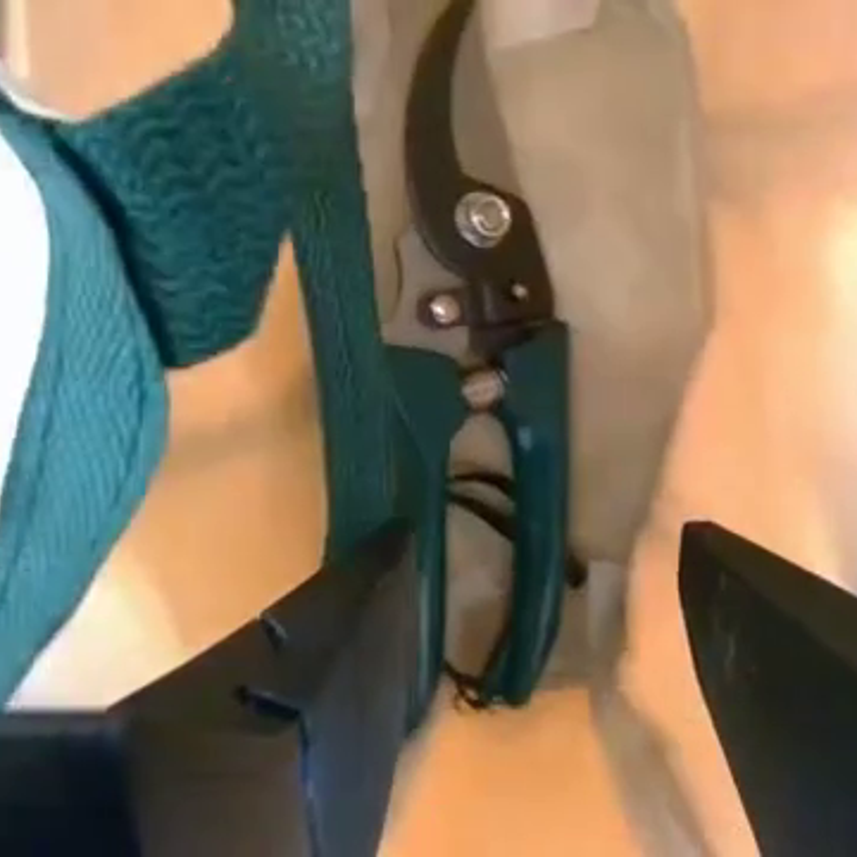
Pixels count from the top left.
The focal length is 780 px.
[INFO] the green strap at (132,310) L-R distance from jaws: 4.8 cm to the left.
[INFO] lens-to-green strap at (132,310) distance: 8.2 cm.
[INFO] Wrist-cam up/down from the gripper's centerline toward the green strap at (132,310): Up.
